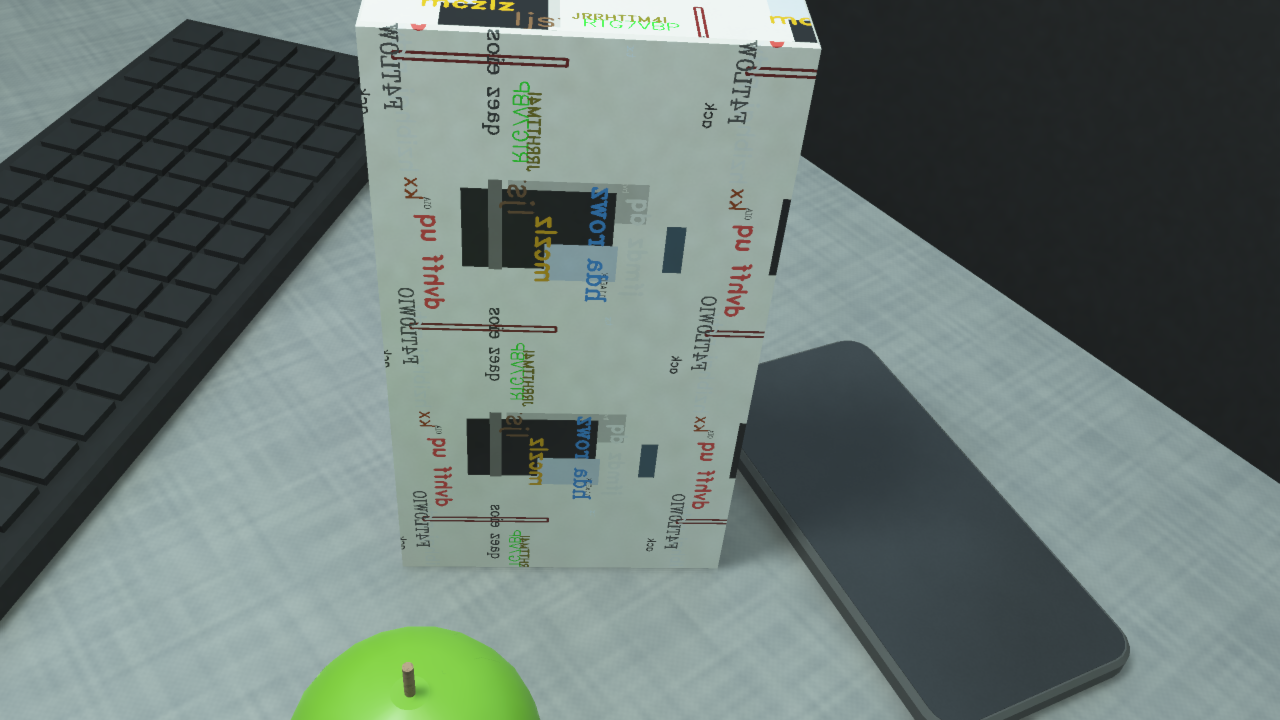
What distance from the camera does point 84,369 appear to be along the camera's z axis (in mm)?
388

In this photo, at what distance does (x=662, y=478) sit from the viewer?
0.337 m

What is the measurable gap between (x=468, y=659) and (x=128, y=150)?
303mm

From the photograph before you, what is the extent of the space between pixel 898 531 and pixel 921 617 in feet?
0.106

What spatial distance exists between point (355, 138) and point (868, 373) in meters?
0.236

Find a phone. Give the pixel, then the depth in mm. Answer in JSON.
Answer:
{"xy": [918, 544], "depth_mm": 370}

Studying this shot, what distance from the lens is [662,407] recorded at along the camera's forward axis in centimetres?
31.7

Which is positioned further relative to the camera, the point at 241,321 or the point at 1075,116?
the point at 1075,116

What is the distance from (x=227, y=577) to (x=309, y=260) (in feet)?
0.498

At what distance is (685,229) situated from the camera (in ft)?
0.911

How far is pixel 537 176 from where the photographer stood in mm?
266

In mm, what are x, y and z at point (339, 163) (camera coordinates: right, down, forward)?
(-123, -81, 487)

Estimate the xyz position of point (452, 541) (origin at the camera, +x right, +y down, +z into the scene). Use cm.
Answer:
(-5.5, 5.4, 35.0)

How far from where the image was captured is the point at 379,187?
0.265 meters

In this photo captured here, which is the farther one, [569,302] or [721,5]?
[569,302]

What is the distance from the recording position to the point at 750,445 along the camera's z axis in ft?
1.298

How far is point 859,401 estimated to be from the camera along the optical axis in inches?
16.36

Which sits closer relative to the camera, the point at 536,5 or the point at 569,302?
the point at 536,5
